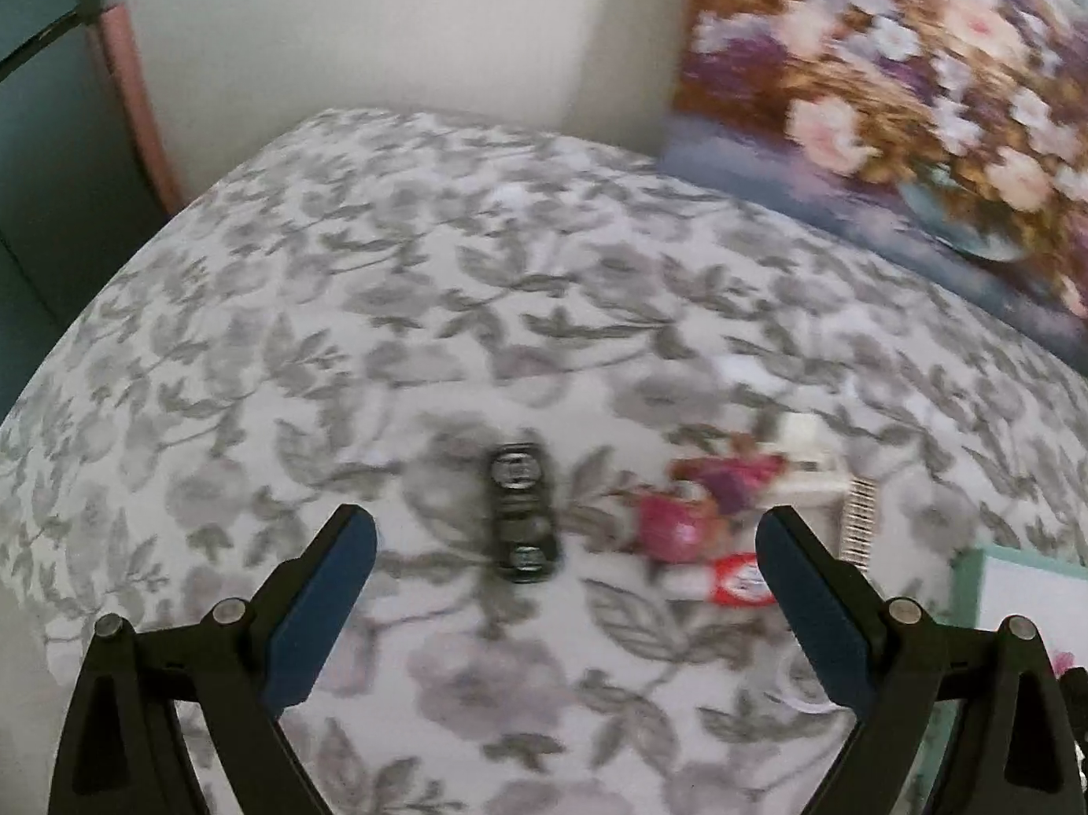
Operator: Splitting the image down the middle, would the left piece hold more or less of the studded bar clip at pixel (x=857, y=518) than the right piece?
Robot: less
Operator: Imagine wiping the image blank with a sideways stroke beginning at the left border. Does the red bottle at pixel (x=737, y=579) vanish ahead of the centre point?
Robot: no
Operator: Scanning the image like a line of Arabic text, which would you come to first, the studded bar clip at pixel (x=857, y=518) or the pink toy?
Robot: the studded bar clip
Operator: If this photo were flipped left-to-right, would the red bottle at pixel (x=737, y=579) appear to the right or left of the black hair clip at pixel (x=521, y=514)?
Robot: left
